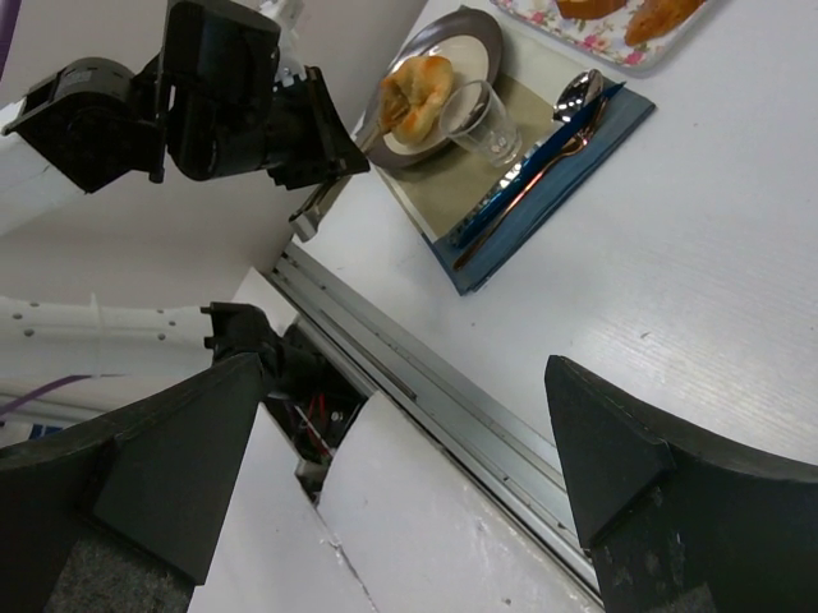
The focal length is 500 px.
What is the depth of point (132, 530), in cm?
8.9
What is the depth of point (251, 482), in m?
0.632
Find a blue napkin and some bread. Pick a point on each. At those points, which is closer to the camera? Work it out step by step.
Blue napkin: at (629, 109), depth ≈ 43.8 cm
Bread: at (416, 92), depth ≈ 59.4 cm
Comparison: 43.8 < 59.4
Answer: blue napkin
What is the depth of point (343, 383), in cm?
56.3
